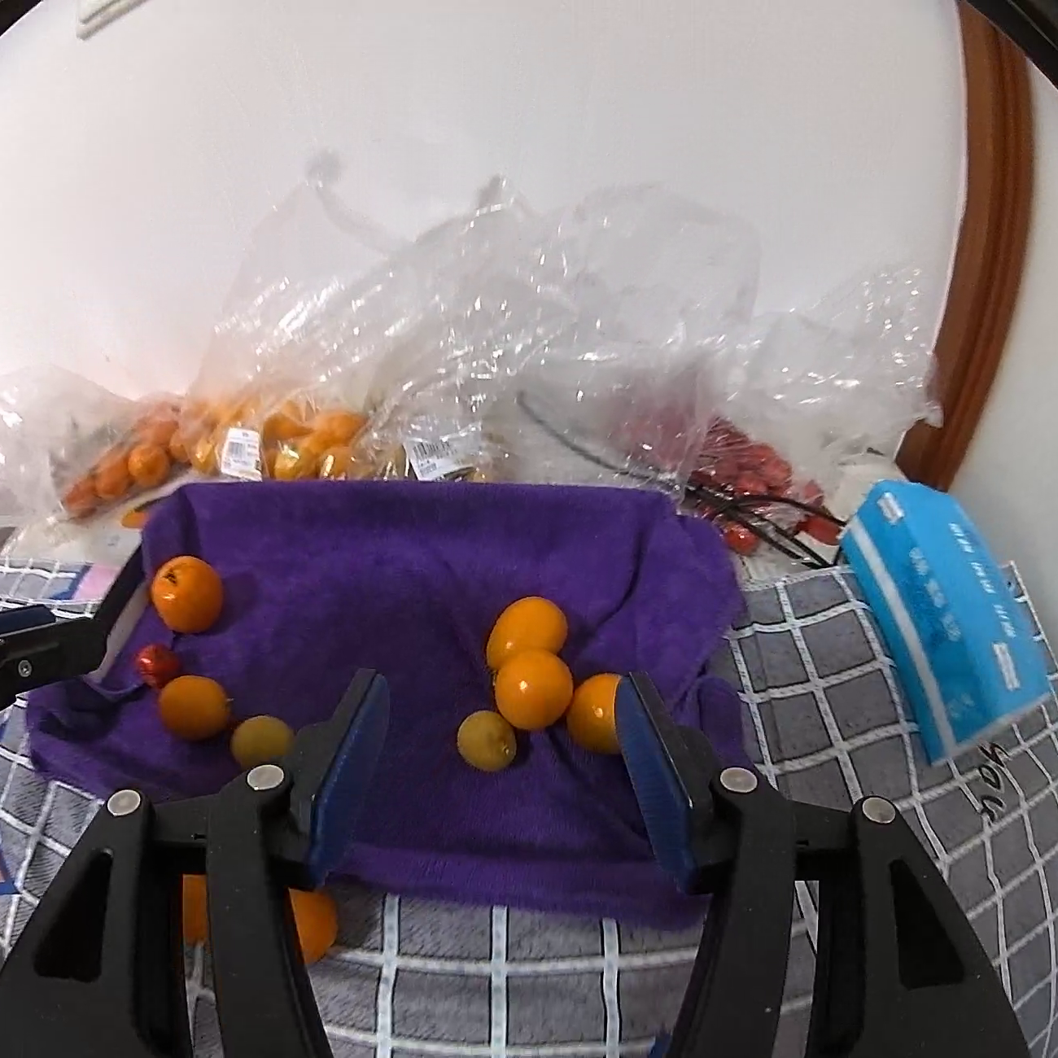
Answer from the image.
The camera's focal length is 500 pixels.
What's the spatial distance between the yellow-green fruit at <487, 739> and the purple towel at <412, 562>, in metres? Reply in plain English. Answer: From the yellow-green fruit at <487, 739> to the purple towel at <412, 562> it is 0.124 m.
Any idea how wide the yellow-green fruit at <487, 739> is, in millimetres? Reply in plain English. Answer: Width-wise, the yellow-green fruit at <487, 739> comes in at 24 mm.
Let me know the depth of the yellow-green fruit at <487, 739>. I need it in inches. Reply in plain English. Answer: From where the picture was taken, the yellow-green fruit at <487, 739> is about 7.5 in away.
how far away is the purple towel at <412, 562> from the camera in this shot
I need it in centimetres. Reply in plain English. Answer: The depth of the purple towel at <412, 562> is 28.2 cm.
